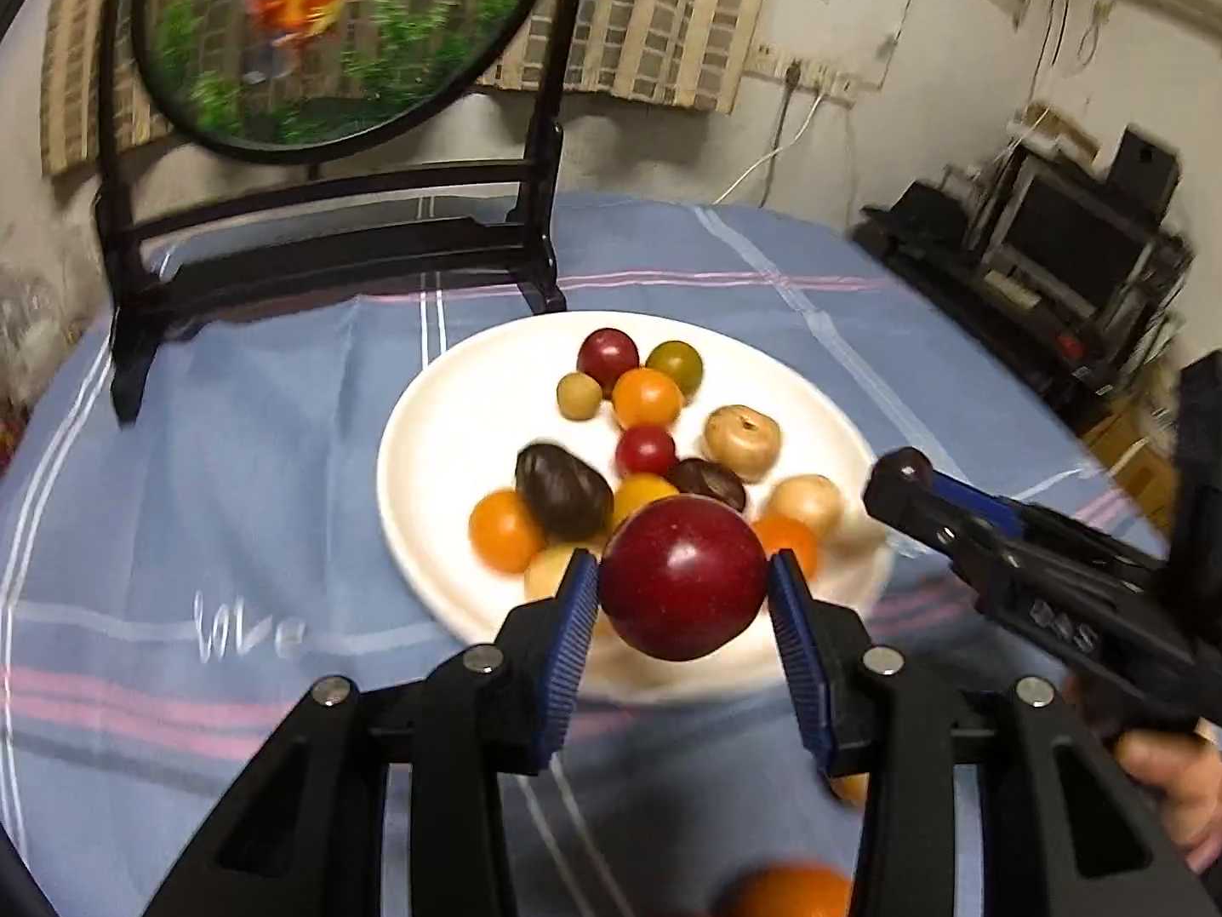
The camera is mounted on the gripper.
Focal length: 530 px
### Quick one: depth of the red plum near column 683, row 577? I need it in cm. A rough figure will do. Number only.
10

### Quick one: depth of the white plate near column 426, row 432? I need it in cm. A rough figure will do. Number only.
24

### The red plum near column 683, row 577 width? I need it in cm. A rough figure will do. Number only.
4

